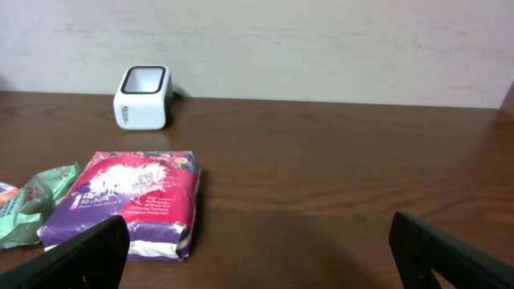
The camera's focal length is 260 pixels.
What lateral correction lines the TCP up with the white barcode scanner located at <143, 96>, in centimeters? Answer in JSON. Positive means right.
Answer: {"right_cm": -19.6}
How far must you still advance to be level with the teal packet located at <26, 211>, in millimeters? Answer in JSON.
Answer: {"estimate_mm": 127}
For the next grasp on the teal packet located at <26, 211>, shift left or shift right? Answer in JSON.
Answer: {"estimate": "left"}
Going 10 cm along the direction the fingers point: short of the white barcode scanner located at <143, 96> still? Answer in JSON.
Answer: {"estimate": true}
